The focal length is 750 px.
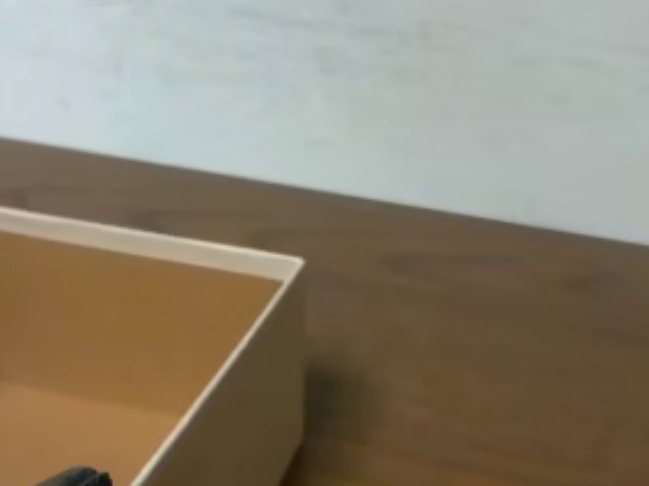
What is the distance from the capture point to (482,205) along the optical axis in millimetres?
595

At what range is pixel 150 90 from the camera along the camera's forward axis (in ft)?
2.158

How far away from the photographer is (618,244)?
1.890ft

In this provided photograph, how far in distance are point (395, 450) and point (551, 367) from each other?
120mm

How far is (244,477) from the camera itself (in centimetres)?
28.3

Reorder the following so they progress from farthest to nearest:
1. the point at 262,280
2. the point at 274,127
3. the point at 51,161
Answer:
the point at 51,161, the point at 274,127, the point at 262,280

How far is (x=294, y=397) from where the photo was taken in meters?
0.334

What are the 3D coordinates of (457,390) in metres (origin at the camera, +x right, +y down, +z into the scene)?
(0.075, 0.083, 0.407)

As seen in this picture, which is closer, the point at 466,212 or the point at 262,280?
the point at 262,280

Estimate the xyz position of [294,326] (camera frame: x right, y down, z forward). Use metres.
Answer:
(-0.011, 0.035, 0.318)

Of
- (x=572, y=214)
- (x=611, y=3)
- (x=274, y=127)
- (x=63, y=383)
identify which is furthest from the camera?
(x=274, y=127)

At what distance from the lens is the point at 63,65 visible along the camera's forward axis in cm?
67.6

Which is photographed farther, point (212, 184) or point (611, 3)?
point (212, 184)

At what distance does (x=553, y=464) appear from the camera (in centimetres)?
35.5

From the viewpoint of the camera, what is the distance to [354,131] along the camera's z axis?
0.609 meters

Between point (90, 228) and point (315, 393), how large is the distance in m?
0.142

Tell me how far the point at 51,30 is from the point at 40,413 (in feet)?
1.272

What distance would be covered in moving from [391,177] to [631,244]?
0.670 ft

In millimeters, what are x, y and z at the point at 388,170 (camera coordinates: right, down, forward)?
(54, -59, 612)

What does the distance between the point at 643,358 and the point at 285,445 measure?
236 mm

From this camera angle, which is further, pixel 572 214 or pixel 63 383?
pixel 572 214

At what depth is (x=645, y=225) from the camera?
55.5cm

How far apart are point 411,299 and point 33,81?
40.1 centimetres
